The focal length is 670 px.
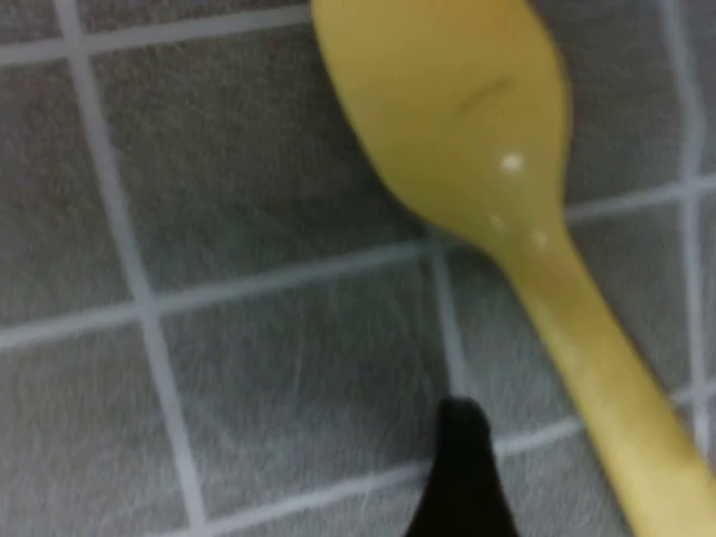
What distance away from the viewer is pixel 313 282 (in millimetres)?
120

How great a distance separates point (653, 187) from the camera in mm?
136

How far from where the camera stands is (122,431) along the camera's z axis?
11.7 cm

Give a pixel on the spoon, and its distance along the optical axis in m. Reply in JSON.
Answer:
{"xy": [471, 135], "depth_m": 0.115}

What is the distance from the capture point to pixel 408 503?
0.431 feet

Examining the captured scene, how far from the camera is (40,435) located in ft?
0.374

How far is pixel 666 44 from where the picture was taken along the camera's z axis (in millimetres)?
132

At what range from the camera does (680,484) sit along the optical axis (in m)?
0.137

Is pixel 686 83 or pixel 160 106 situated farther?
pixel 686 83

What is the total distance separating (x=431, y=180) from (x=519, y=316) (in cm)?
3.4

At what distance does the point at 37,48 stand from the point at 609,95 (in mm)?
101

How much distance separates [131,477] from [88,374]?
0.020 metres

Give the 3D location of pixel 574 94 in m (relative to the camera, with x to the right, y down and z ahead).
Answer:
(0.042, -0.035, 0.130)

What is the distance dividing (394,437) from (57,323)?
0.063m

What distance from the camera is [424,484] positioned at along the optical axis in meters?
0.133

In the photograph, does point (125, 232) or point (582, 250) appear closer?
point (125, 232)

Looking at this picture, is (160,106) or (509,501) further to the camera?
(509,501)

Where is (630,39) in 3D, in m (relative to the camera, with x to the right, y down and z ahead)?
(0.053, -0.046, 0.131)
